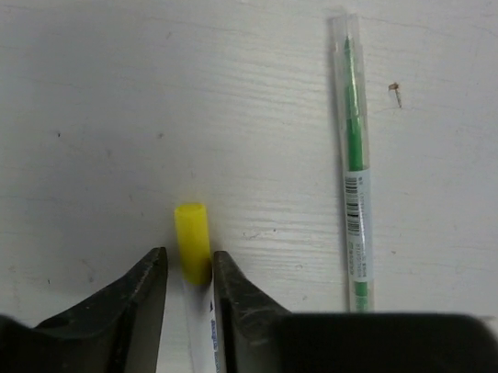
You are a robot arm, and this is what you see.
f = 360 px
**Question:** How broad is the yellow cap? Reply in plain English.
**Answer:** My estimate is 1.2cm.

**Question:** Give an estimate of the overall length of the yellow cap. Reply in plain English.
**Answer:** close to 3.3cm

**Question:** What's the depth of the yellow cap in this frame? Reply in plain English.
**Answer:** 13.6cm from the camera.

